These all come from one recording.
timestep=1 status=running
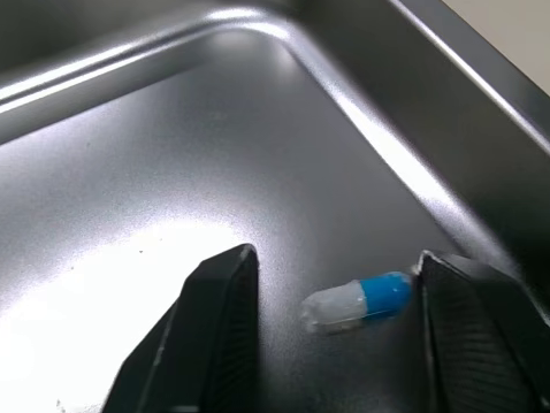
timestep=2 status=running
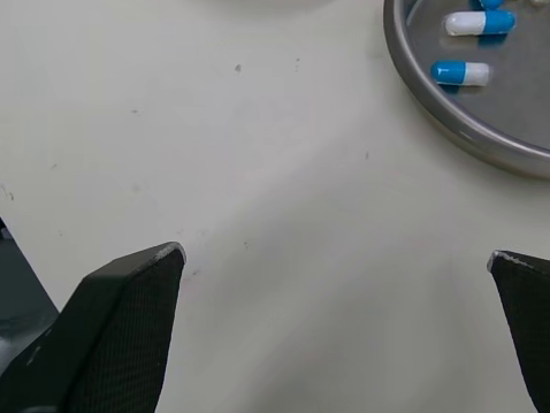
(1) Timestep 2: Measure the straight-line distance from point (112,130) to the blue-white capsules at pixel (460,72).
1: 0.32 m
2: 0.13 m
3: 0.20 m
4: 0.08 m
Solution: 2
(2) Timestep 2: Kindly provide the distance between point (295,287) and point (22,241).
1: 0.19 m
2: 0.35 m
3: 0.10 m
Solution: 3
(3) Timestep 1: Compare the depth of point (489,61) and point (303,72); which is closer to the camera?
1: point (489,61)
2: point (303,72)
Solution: 1
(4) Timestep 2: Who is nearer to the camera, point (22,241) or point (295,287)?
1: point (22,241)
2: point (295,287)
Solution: 2
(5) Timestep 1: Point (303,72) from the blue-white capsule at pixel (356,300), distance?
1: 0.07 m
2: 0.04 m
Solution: 1
